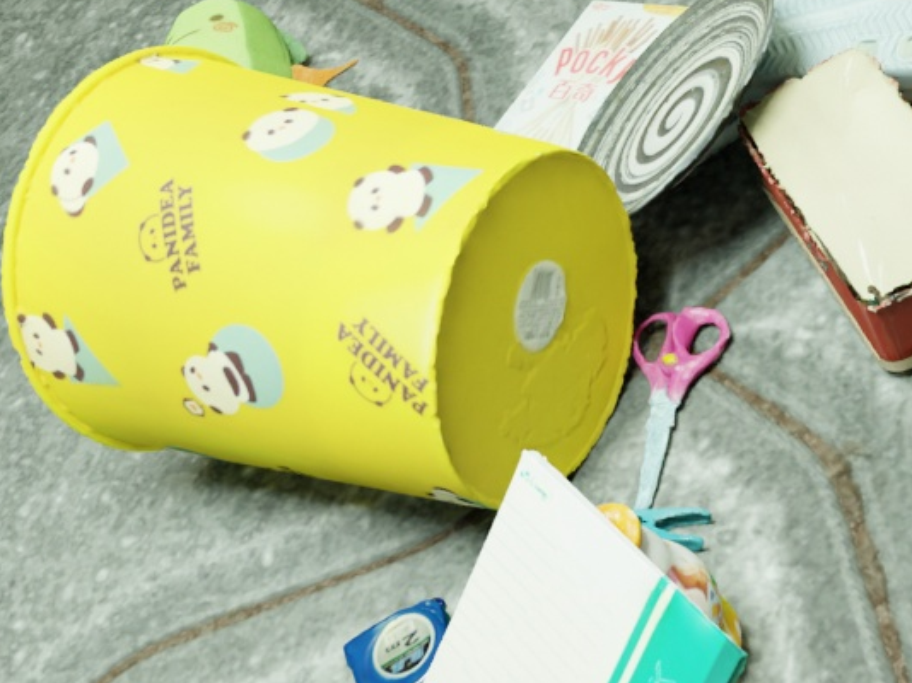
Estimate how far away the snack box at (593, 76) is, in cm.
101.8
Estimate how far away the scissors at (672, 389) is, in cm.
83.0
